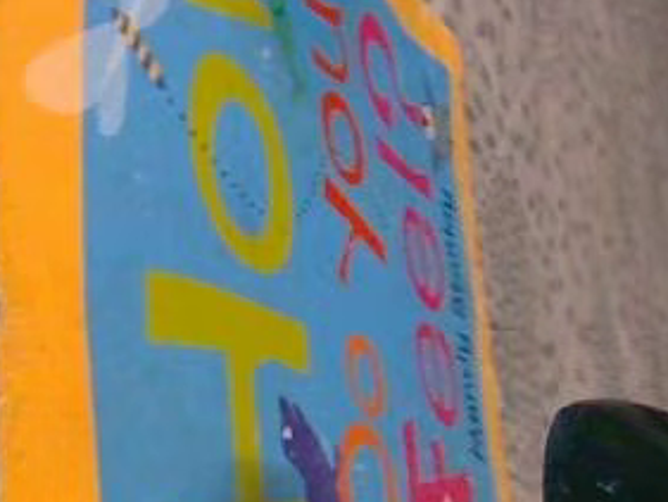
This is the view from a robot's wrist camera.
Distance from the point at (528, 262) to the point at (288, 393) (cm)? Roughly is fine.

32 cm or so.

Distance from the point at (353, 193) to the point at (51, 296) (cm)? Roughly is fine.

10 cm or so.

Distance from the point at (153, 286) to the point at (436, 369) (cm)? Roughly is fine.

11 cm or so.

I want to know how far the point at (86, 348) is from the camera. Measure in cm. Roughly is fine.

9 cm from the camera.

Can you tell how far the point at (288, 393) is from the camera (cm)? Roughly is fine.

I'd estimate 13 cm.

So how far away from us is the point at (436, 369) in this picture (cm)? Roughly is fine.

21 cm, roughly.

